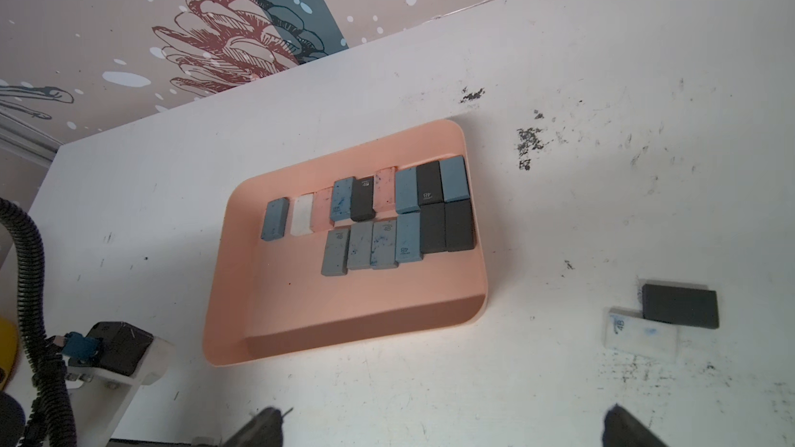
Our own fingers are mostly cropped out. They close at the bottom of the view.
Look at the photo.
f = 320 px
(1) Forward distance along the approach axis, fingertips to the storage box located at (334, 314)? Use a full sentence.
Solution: The axial distance from the jaws to the storage box located at (334, 314) is 19.1 cm.
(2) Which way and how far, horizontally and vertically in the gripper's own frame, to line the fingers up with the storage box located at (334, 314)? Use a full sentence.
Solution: Aligning the claw with the storage box located at (334, 314) in the tool frame takes 10.8 cm to the left and 11.4 cm down.
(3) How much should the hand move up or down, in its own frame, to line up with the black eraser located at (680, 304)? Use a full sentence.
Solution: The TCP, moving up or down in the gripper's own frame to center on the black eraser located at (680, 304), needs to go 5.6 cm down.
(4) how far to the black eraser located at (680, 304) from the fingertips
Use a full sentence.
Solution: The straight-line distance between the gripper tips and the black eraser located at (680, 304) is 22.1 cm.
